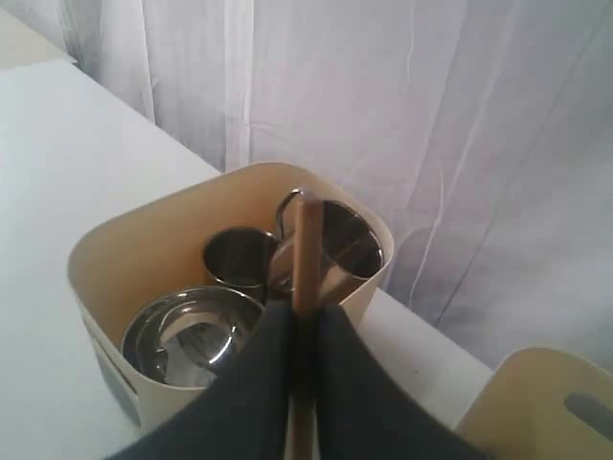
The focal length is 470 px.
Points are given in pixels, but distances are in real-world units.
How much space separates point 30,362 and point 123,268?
144 millimetres

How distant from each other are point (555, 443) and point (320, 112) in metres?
0.406

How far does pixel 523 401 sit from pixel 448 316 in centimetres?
20.1

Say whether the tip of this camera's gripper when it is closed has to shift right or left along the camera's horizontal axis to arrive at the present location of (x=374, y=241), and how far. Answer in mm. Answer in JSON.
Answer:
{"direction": "right", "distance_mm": 63}

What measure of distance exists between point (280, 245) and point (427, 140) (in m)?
0.189

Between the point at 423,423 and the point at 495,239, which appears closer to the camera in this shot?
the point at 423,423

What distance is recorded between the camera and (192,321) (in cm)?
39.3

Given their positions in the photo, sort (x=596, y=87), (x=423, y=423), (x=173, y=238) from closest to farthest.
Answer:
(x=423, y=423)
(x=596, y=87)
(x=173, y=238)

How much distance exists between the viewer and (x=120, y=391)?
37.7cm

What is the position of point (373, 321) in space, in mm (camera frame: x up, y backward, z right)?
(-125, -525, 75)

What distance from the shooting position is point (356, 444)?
0.232 feet

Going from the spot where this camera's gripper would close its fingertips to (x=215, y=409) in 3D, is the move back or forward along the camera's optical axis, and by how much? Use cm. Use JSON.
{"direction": "back", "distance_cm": 5.0}

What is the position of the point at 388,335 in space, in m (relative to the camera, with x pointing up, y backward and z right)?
(-0.137, -0.511, 0.090)

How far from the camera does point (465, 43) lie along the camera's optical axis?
1.375 feet

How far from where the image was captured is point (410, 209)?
550 mm

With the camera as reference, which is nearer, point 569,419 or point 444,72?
point 569,419

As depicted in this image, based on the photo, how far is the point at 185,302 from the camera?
400 millimetres

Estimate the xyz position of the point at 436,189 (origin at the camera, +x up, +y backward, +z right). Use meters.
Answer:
(0.021, -0.513, 0.142)

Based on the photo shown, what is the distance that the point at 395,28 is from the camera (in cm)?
45.7

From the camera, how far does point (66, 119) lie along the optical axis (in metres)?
0.795

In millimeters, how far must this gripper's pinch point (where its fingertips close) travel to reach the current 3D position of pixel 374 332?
413

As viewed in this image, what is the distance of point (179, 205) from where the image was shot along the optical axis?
43.2cm

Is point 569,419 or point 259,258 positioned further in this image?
point 259,258

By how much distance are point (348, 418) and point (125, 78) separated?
0.896 metres

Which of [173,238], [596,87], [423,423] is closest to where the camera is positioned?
[423,423]

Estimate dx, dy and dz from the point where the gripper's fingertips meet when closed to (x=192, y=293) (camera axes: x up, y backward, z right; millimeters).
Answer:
(-41, -285, -96)

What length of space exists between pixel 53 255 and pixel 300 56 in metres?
0.371
